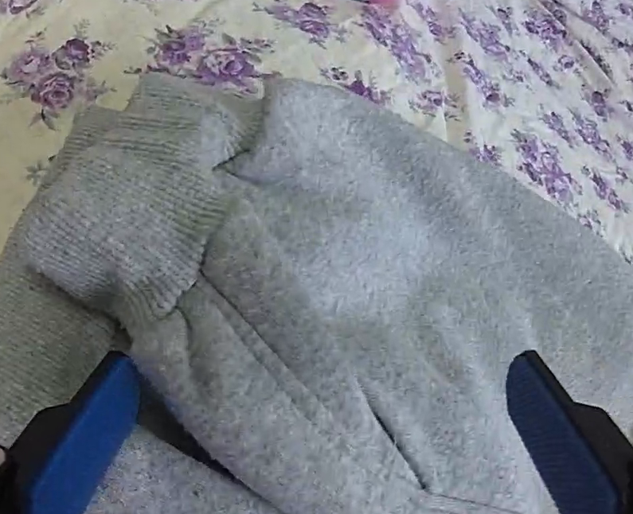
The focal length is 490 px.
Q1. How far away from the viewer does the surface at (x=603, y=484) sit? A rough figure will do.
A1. 6 cm

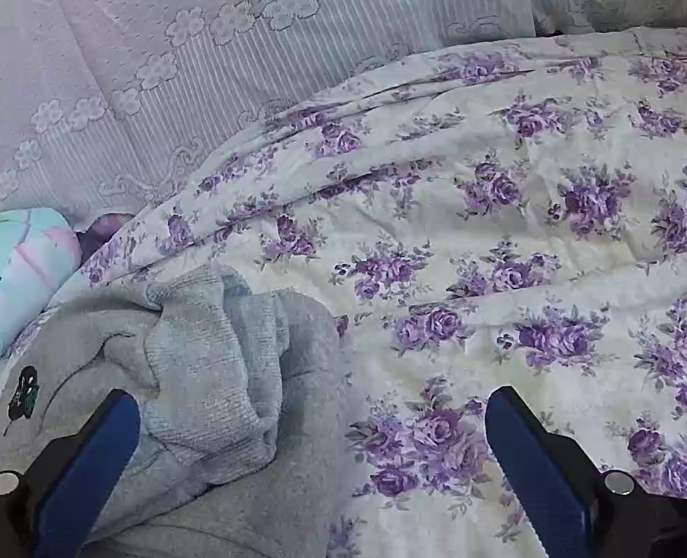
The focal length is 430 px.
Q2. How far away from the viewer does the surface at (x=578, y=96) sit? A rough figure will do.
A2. 28 cm

